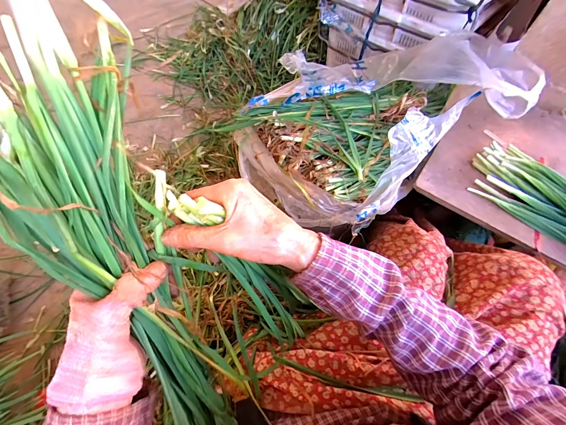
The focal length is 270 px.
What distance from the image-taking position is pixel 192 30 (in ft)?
5.185

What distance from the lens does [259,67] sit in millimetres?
1336

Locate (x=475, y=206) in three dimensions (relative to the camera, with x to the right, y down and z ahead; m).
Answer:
(0.377, -0.012, 0.531)

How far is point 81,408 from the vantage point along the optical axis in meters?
0.206

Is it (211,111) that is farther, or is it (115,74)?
(211,111)

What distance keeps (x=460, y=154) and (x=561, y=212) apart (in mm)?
206

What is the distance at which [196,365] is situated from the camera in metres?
0.281

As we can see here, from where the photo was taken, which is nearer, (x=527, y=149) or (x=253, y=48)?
(x=527, y=149)

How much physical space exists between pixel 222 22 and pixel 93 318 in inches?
63.92

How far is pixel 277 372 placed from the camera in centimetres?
39.8

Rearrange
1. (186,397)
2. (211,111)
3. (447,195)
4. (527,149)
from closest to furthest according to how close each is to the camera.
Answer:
(186,397)
(447,195)
(527,149)
(211,111)

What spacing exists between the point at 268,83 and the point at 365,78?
73.4cm

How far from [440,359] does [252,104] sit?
58.9 cm

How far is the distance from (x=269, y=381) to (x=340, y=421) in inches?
4.50

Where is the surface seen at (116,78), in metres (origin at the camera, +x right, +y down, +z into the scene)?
(-0.133, -0.108, 0.218)

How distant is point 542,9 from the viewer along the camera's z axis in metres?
0.755

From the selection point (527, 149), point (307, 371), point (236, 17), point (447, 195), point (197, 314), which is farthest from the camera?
point (236, 17)

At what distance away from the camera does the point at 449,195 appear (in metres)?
0.527

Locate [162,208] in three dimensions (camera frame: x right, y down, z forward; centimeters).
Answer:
(-10.5, -0.3, 23.5)

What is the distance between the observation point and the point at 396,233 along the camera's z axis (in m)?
0.506

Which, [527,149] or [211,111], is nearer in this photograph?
[527,149]

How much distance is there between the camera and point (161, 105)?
1275mm

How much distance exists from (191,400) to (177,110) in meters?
1.235
